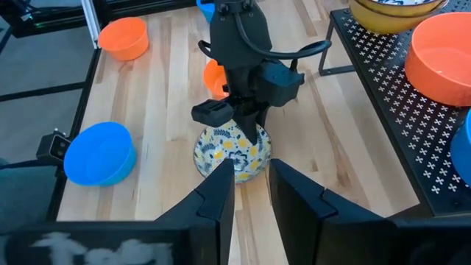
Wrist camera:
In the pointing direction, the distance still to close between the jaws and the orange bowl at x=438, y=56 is twenty-two centimetres.
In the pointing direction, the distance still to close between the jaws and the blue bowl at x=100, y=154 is thirty-one centimetres.
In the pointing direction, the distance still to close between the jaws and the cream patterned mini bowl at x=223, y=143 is twenty-seven centimetres.
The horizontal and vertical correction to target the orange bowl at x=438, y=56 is twenty-five centimetres right and four centimetres up.
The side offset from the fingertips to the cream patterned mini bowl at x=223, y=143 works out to three centimetres left.
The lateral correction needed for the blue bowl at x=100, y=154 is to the left.
